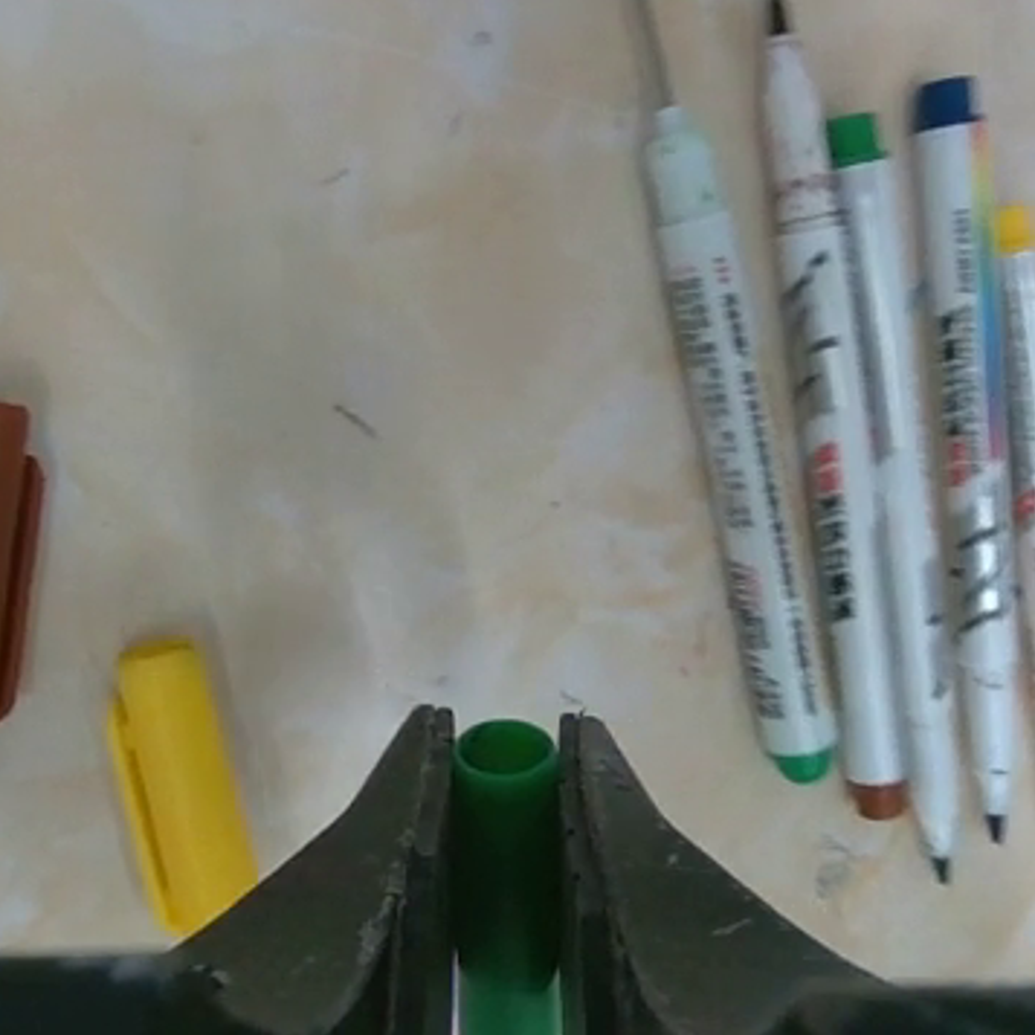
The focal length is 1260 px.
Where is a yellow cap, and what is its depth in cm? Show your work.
Pixel: (160, 720)
Edges: (123, 799), (231, 773)
Span in the image = √((231 − 123)² + (799 − 773)²) = 111 px
True span ≈ 1.4 cm
Depth = focal length × true span ÷ span in the image = 1260 × 1.4 ÷ 111 = 15.9 cm
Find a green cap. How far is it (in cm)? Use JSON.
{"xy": [853, 134], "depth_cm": 19.5}
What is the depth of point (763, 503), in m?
0.193
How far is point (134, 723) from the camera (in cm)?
16.0
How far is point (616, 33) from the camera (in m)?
0.183
